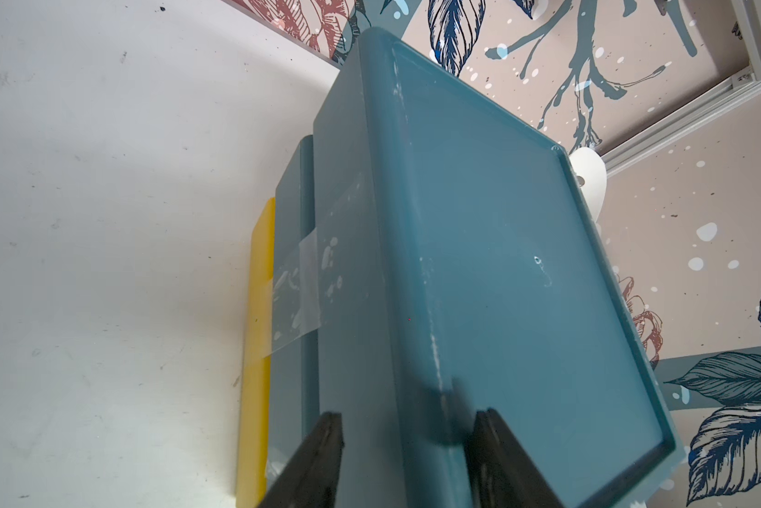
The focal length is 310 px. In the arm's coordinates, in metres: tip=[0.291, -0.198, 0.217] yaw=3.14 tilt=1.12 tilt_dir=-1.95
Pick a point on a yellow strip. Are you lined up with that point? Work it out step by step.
Yellow strip: pixel (250, 439)
Going straight down, the gripper lands at: (409, 421)
Error right in the image ~ -0.005 m
Error up in the image ~ -0.006 m
Image right, in the arm's axes = (cos(yaw), sin(yaw)) = (cos(3.14), sin(3.14)) = (-1.000, 0.002)
Image up, in the arm's axes = (-sin(yaw), cos(yaw)) = (-0.002, -1.000)
Move = error right * image right + error up * image up = -0.005 * (-1.000, 0.002) + (-0.006) * (-0.002, -1.000) = (0.005, 0.006) m
Goal = tip + move = (0.291, -0.198) + (0.005, 0.006) = (0.296, -0.192) m
Distance to move = sqrt(0.005**2 + 0.006**2) = 0.008 m
Lined up (within 0.02 m)? 0.008 < 0.02, so yes
